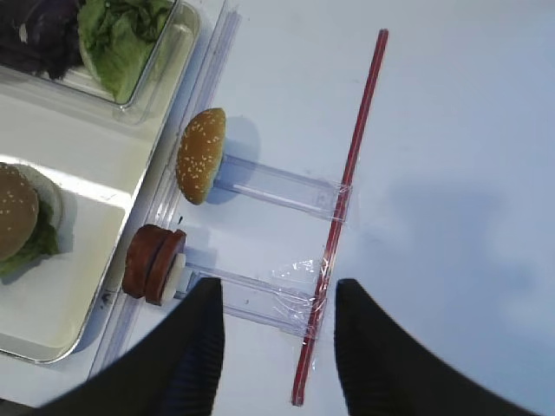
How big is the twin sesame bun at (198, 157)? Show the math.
Actual size ≈ 8.1 cm
Edge pixels: (187, 199), (213, 108)
Apparent size = sqrt((213 - 187)^2 + (199 - 108)^2) = 95 px
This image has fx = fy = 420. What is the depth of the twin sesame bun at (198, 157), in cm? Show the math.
Depth = focal length * actual size / apparent size = 420 * 8.1 / 95 = 35.8 cm
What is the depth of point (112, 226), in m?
0.405
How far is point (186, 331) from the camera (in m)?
0.087
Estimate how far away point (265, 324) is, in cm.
39.4
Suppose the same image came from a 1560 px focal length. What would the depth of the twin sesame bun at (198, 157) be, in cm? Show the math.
Depth = focal length * actual size / apparent size = 1560 * 8.1 / 95 = 133.0 cm
